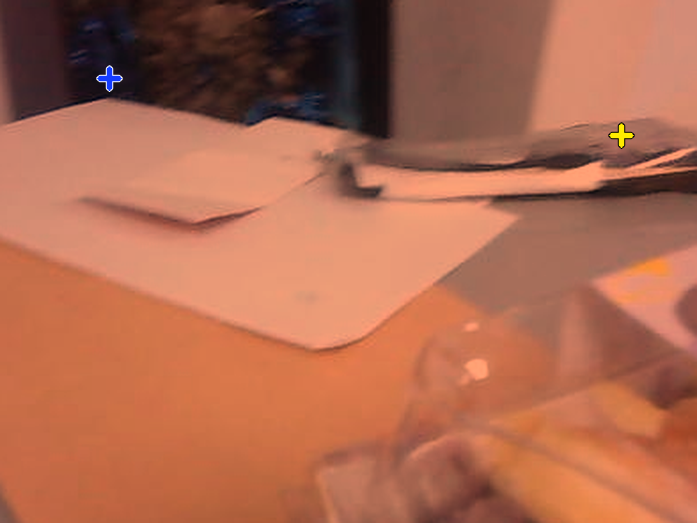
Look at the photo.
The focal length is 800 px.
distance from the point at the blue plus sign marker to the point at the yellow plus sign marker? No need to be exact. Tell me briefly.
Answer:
About 27 centimetres, straight-line.
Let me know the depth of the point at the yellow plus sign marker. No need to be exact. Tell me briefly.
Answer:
Somewhere near 42 centimetres.
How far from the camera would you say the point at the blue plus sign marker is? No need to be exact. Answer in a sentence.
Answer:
The camera is 45 centimetres from the point at the blue plus sign marker.
